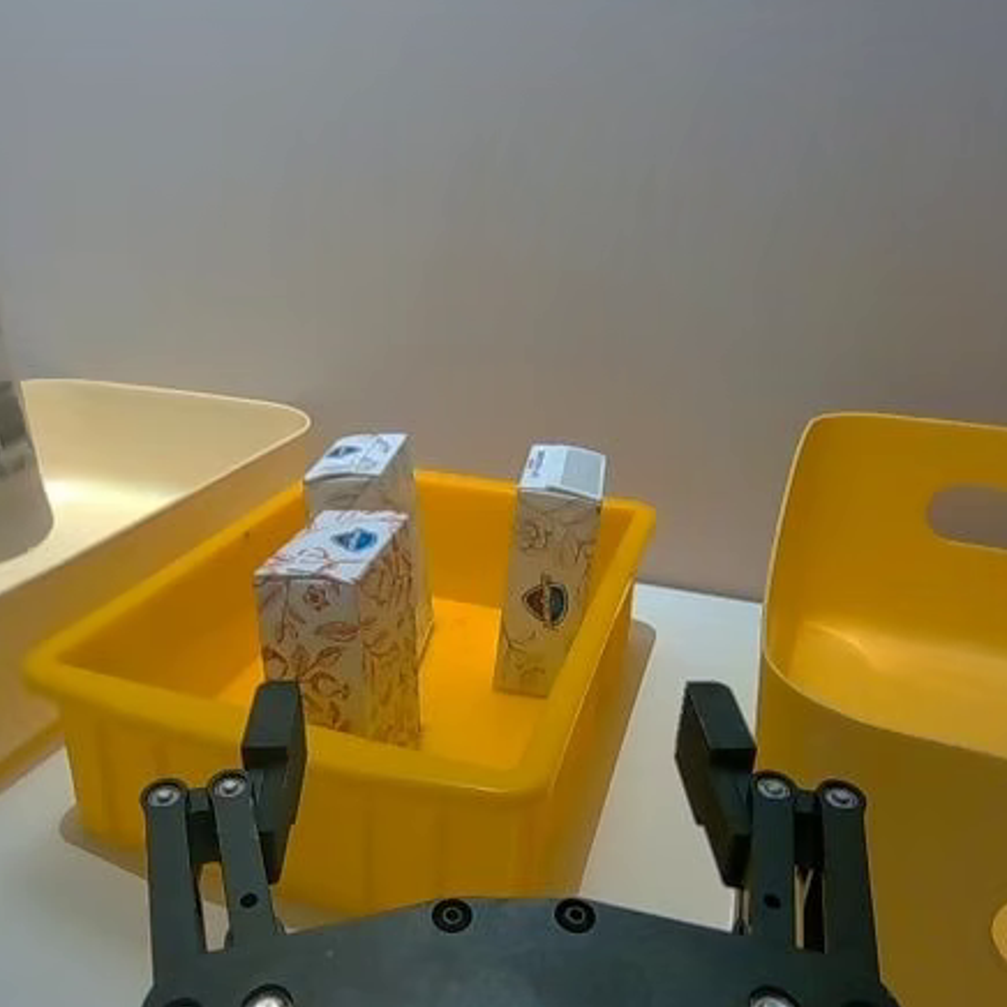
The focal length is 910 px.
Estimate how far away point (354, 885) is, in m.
0.285
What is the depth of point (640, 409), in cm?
50.1
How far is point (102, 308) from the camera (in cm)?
60.9
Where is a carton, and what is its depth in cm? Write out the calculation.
Location: (560, 493)
Edges: (534, 693), (566, 446)
Size in the image = √((566 − 534)² + (693 − 446)²) = 249 px
True size ≈ 11.1 cm
Depth = focal length × true size / size in the image = 910 × 11.1 / 249 = 40.6 cm
